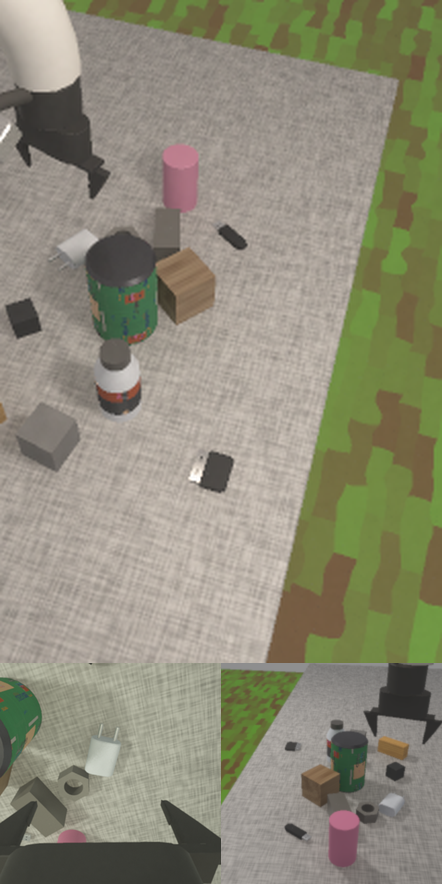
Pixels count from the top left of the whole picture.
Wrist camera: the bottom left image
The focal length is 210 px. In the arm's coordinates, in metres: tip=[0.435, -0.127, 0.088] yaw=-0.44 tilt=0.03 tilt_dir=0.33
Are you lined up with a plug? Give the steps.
Plug: pixel (103, 753)
Going straight down, the gripper lands at: (96, 743)
Error right in the picture ≈ 0.007 m
Error up in the picture ≈ -0.013 m
Picture right, in the arm's axes = (cos(yaw), sin(yaw)) = (cos(-0.44), sin(-0.44)) = (0.905, -0.426)
Picture up, in the arm's axes = (-sin(yaw), cos(yaw)) = (0.426, 0.905)
Move = error right × picture right + error up × picture up = 0.007 × (0.905, -0.426) + (-0.013) × (0.426, 0.905) = (0.001, -0.015) m
Target = tip + move = (0.435, -0.127) + (0.001, -0.015) = (0.436, -0.142) m
Distance to move = √(0.001² + (-0.015)²) = 0.015 m
Lined up (within 0.02 m)? 0.015 < 0.02, so yes
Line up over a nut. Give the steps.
Nut: pixel (71, 790)
Going straight down, the gripper lands at: (96, 743)
Error right in the picture ≈ -0.034 m
Error up in the picture ≈ -0.070 m
Picture right, in the arm's axes = (cos(yaw), sin(yaw)) = (cos(-0.44), sin(-0.44)) = (0.905, -0.426)
Picture up, in the arm's axes = (-sin(yaw), cos(yaw)) = (0.426, 0.905)
Move = error right × picture right + error up × picture up = -0.034 × (0.905, -0.426) + (-0.070) × (0.426, 0.905) = (-0.061, -0.049) m
Target = tip + move = (0.435, -0.127) + (-0.061, -0.049) = (0.374, -0.176) m
Distance to move = √((-0.061)² + (-0.049)²) = 0.078 m
Already lined up (within 0.02 m)? 0.078 ≥ 0.02, so no
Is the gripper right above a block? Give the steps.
Block: pixel (46, 808)
Going straight down, the gripper lands at: (96, 743)
Error right in the picture ≈ -0.063 m
Error up in the picture ≈ -0.079 m
Picture right, in the arm's axes = (cos(yaw), sin(yaw)) = (cos(-0.44), sin(-0.44)) = (0.905, -0.426)
Picture up, in the arm's axes = (-sin(yaw), cos(yaw)) = (0.426, 0.905)
Move = error right × picture right + error up × picture up = -0.063 × (0.905, -0.426) + (-0.079) × (0.426, 0.905) = (-0.091, -0.045) m
Target = tip + move = (0.435, -0.127) + (-0.091, -0.045) = (0.344, -0.172) m
Distance to move = √((-0.091)² + (-0.045)²) = 0.102 m
Lined up (within 0.02 m)? 0.102 ≥ 0.02, so no
